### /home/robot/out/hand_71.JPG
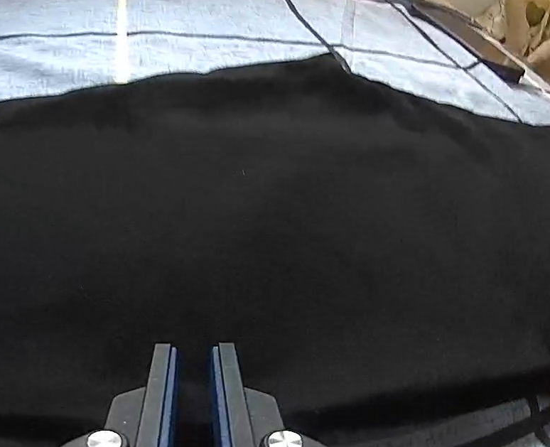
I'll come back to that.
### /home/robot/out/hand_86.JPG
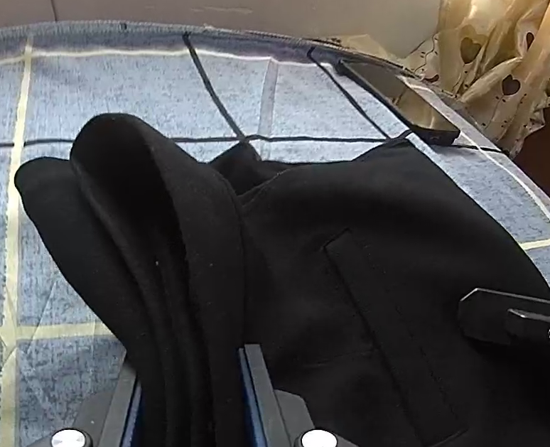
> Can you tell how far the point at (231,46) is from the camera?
Close to 45.8 cm.
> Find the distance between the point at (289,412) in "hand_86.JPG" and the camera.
It's roughly 8.8 cm from the lens.
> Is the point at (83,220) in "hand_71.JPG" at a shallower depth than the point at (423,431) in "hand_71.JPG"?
no
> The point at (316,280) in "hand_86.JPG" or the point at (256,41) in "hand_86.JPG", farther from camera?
Looks like the point at (256,41) in "hand_86.JPG".
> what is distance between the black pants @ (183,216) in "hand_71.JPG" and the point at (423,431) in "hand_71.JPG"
11.8 cm or so.
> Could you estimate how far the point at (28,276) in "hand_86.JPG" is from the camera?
Close to 18.7 cm.
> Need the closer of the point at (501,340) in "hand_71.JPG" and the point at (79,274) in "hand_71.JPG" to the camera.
The point at (79,274) in "hand_71.JPG" is closest.
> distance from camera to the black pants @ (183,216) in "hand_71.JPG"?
It's 16.5 cm away.
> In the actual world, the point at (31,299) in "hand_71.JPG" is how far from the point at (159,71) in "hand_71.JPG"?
I'd say 18.3 cm.
